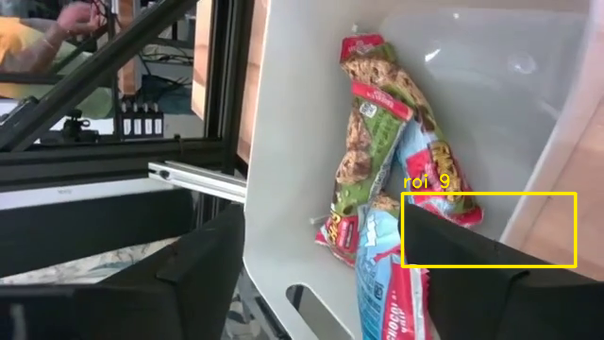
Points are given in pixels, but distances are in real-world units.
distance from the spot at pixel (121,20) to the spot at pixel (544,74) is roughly 1296 mm
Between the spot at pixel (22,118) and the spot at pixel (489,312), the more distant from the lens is the spot at pixel (22,118).
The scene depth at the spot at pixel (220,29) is 367 mm.
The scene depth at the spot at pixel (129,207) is 2874 mm.
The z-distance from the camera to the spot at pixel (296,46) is 172 mm.
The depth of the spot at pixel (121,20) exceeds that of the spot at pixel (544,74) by 946 mm.
